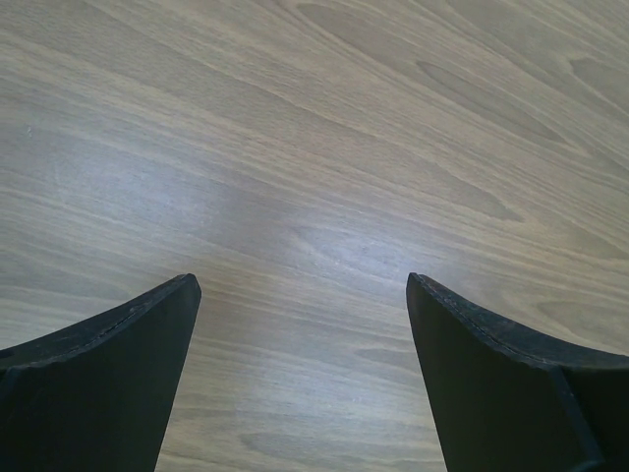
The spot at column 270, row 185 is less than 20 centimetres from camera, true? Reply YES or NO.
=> NO.
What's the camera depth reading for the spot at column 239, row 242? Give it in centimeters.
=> 23.9 centimetres.
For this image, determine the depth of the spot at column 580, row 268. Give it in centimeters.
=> 33.0 centimetres.
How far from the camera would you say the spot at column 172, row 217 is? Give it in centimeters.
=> 22.7 centimetres.
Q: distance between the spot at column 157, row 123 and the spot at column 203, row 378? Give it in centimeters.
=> 15.4 centimetres.
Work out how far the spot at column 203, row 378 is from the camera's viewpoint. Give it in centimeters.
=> 23.1 centimetres.
